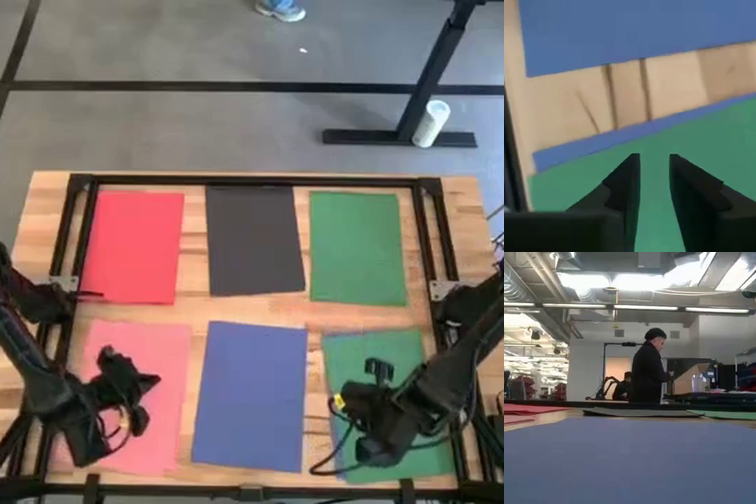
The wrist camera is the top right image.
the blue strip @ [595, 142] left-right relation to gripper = left
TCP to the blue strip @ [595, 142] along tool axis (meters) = 0.094
